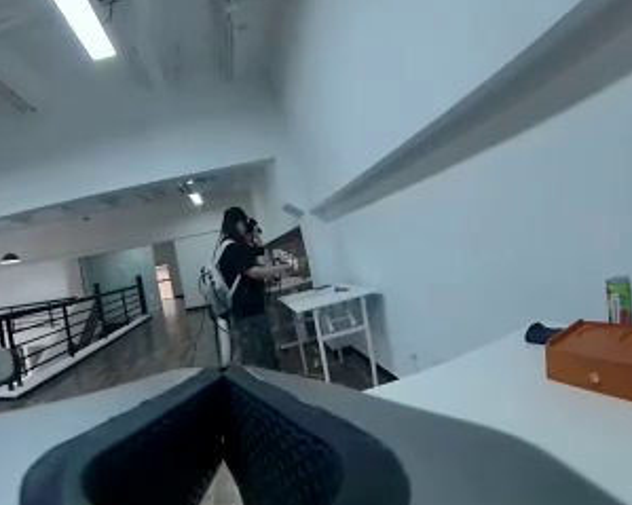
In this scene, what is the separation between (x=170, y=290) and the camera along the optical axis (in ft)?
14.861

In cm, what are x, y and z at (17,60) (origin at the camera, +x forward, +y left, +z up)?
(178.5, 265.8, 177.4)

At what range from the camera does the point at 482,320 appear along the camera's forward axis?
1.415m

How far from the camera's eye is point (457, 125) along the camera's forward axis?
1257 millimetres

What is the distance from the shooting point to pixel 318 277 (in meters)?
3.317

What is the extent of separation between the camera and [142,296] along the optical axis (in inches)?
170.04

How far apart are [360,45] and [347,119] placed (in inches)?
17.96

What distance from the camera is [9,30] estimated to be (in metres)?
1.449

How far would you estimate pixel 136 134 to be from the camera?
2.840 metres

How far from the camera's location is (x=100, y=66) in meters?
2.410

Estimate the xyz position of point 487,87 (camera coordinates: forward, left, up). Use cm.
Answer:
(93.9, -57.2, 50.0)

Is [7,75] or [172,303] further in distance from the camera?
[172,303]

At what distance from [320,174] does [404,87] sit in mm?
1359

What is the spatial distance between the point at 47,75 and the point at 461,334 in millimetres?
4034

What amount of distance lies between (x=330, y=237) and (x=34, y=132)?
3.503 meters

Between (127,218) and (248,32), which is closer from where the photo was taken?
(248,32)

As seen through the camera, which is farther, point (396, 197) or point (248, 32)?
point (248, 32)

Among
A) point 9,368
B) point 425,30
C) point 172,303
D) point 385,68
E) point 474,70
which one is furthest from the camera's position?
point 172,303

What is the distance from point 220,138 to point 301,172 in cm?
92.0

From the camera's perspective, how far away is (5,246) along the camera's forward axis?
3.319 metres

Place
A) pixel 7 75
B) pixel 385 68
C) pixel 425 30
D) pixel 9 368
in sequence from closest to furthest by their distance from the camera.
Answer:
pixel 9 368 → pixel 425 30 → pixel 385 68 → pixel 7 75

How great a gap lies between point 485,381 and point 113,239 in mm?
4655

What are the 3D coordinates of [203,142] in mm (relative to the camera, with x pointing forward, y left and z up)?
(3026, 1125, 1138)
